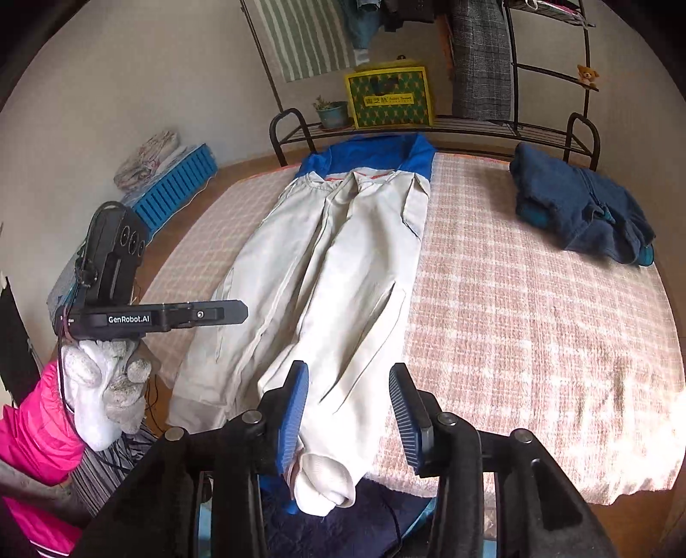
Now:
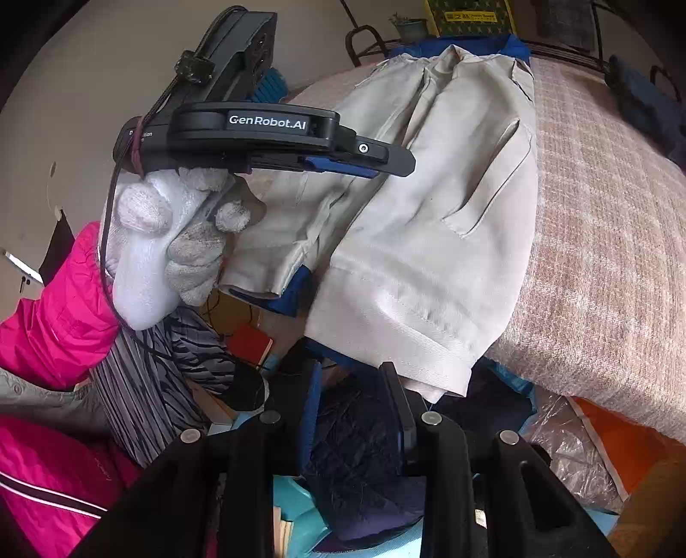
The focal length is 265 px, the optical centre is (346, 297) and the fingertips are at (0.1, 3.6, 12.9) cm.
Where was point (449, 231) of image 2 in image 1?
[323, 409]
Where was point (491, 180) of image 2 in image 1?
[357, 362]
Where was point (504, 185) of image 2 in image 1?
[367, 368]
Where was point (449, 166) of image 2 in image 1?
[330, 339]
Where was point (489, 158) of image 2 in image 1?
[361, 334]
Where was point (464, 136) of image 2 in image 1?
[346, 301]
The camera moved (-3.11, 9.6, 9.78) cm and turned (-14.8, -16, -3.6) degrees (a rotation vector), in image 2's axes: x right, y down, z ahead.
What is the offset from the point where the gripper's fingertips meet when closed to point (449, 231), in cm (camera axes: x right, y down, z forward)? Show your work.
In image 1: (323, 409)
Lens distortion: too large to triangulate
Depth: about 18.4 cm
Right of the camera: about 7.7 cm
Down from the camera: about -4.9 cm
Offset = (right, down, depth) - fingertips = (7.7, -4.9, 18.4) - (0.1, 3.6, 12.9) = (7.6, -8.5, 5.5) cm
Would the fingertips close on that exact spot? no
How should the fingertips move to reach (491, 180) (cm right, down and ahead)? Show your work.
In image 1: (357, 362)
Lens distortion: too large to triangulate
Depth: about 18.5 cm
Right of the camera: about 12.3 cm
Down from the camera: about -9.9 cm
Offset = (right, down, depth) - fingertips = (12.3, -9.9, 18.5) - (0.1, 3.6, 12.9) = (12.2, -13.5, 5.6) cm
Would the fingertips close on that exact spot? no
